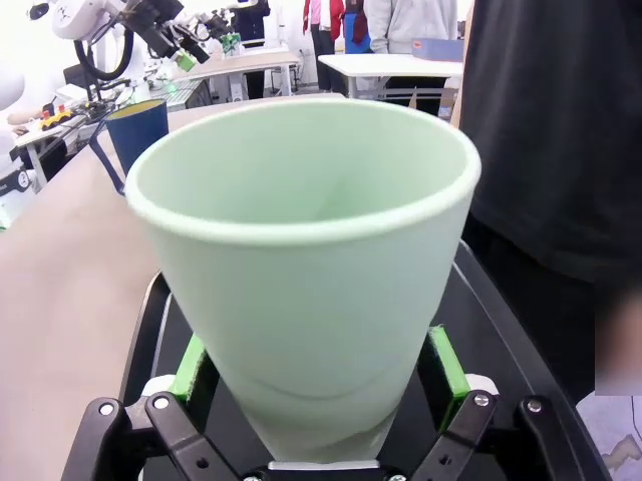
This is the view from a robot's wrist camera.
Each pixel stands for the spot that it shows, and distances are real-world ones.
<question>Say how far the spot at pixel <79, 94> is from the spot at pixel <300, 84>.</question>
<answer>roughly 262.6 cm</answer>
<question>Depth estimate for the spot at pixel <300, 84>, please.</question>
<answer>The spot at pixel <300, 84> sits about 398.4 cm away.</answer>
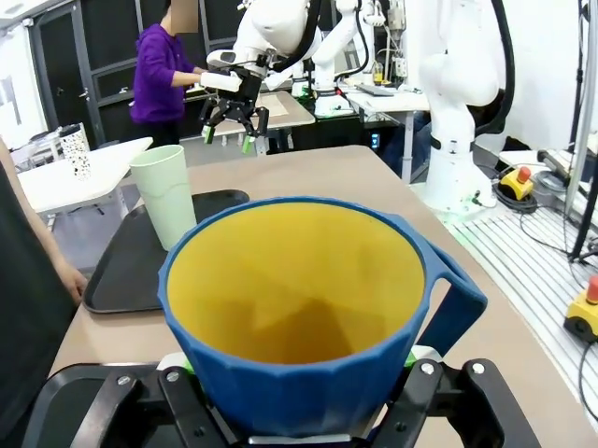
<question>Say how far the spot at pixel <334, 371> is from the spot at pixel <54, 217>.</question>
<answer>roughly 344.2 cm</answer>
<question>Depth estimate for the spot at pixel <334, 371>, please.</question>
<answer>The spot at pixel <334, 371> sits about 6.5 cm away.</answer>
